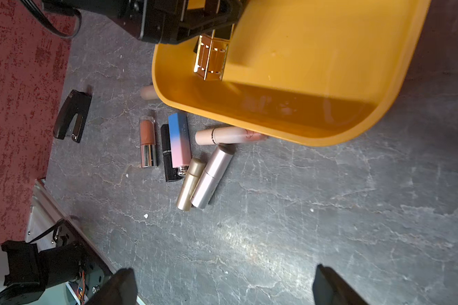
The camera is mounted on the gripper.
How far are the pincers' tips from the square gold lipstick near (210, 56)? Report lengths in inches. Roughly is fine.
approx 8 inches
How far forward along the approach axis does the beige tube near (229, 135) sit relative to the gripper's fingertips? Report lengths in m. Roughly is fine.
I'd say 0.18 metres.
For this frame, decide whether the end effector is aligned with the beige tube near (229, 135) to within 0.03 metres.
Yep.
